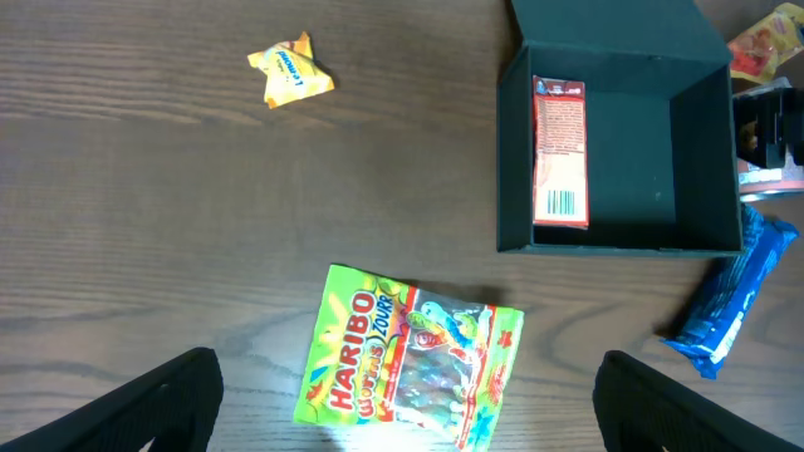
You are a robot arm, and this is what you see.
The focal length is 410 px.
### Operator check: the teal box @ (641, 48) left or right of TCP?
right

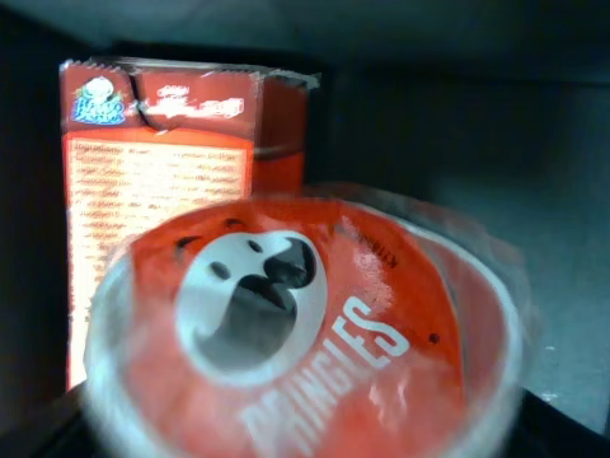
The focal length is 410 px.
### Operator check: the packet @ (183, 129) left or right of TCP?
left

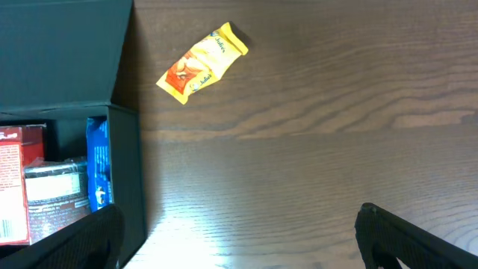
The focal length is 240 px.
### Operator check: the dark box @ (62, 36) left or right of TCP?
left

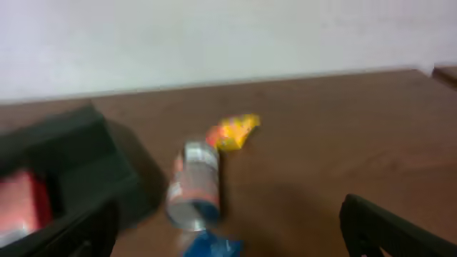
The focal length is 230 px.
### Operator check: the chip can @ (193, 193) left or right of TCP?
left

